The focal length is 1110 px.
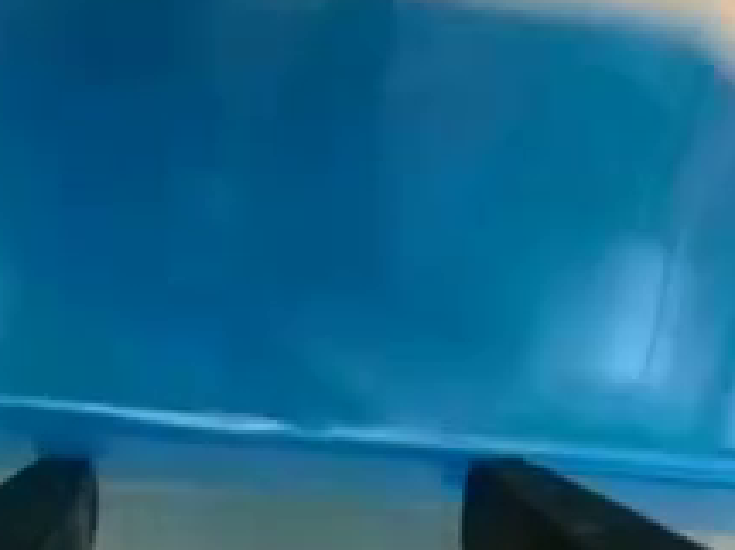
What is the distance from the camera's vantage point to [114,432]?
0.12m

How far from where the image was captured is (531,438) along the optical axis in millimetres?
138

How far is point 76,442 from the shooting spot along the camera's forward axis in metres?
0.12

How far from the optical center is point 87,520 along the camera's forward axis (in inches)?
3.74

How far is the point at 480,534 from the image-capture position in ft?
0.35

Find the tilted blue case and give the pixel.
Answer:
(340,227)

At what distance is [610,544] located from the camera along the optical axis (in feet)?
0.28

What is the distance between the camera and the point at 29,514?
0.277 feet
